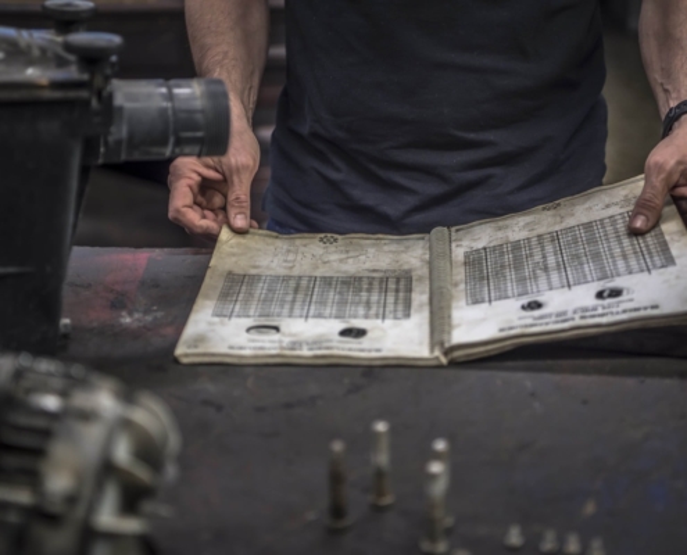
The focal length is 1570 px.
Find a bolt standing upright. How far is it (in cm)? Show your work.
Location: (337, 489)
Edge pixels: (336, 440), (339, 530)
Size in the image = √((339 − 336)² + (530 − 440)²) = 90 px
Actual size ≈ 6.9 cm
Depth = focal length × actual size ÷ size in the image = 1570 × 6.9 ÷ 90 = 120.4 cm
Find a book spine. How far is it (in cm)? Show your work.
Location: (440, 287)
Edge pixels: (440, 228), (442, 357)
Size in the image = √((442 − 440)² + (357 − 228)²) = 129 px
Actual size ≈ 12.5 cm
Depth = focal length × actual size ÷ size in the image = 1570 × 12.5 ÷ 129 = 152.1 cm
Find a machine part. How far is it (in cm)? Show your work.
Location: (167, 120)
Edge pixels: (110, 129), (228, 111)
Size in the image = √((228 − 110)² + (129 − 111)²) = 119 px
Actual size ≈ 10.4 cm
Depth = focal length × actual size ÷ size in the image = 1570 × 10.4 ÷ 119 = 137.2 cm
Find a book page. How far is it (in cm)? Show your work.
Location: (311, 300)
Edge pixels: (194, 308), (428, 292)
Size in the image = √((428 − 194)² + (308 − 292)²) = 235 px
Actual size ≈ 22.4 cm
Depth = focal length × actual size ÷ size in the image = 1570 × 22.4 ÷ 235 = 149.7 cm
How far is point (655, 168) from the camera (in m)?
1.563
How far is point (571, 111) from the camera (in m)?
1.796
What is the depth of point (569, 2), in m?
1.743
